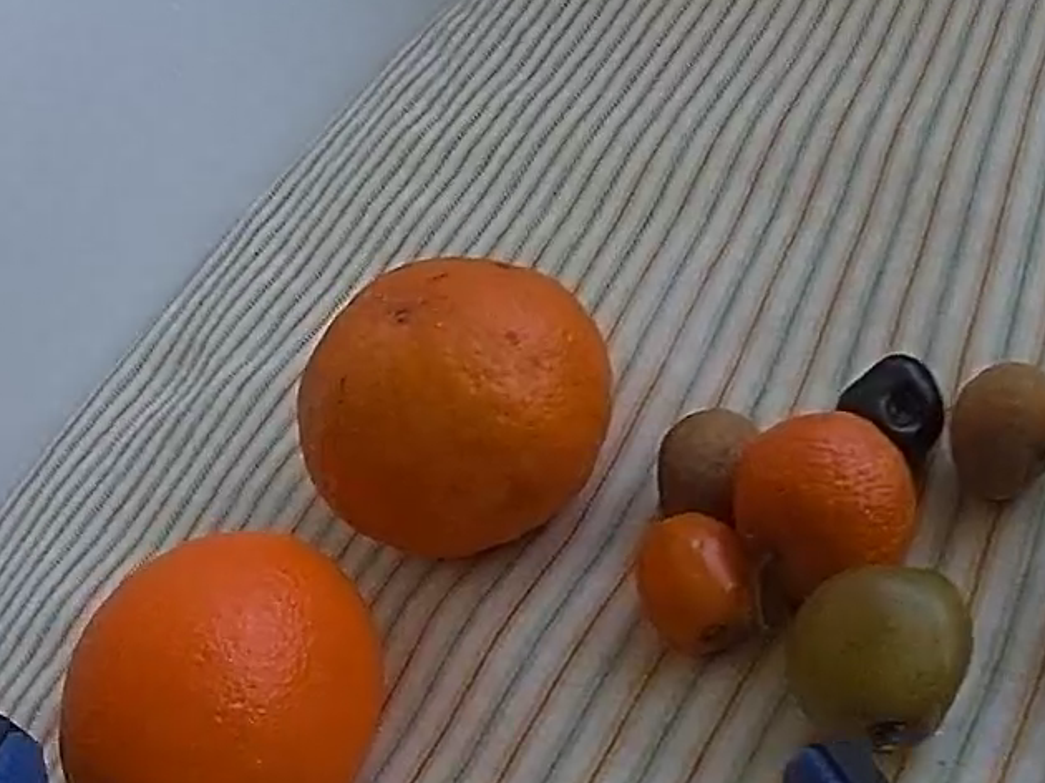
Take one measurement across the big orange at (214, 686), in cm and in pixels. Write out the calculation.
True size ≈ 6.9 cm
Endpoints: (99, 607), (353, 781)
Size in pixels = √((353 - 99)² + (781 - 607)²) = 308 px
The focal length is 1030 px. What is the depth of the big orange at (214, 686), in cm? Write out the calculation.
Distance from the camera = focal length × true size / size in pixels = 1030 × 6.9 / 308 = 23.1 cm
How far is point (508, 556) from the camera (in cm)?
24.5
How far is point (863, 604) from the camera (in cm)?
17.2
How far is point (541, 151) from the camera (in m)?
0.336
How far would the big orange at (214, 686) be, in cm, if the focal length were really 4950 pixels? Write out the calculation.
Distance from the camera = focal length × true size / size in pixels = 4950 × 6.9 / 308 = 110.9 cm
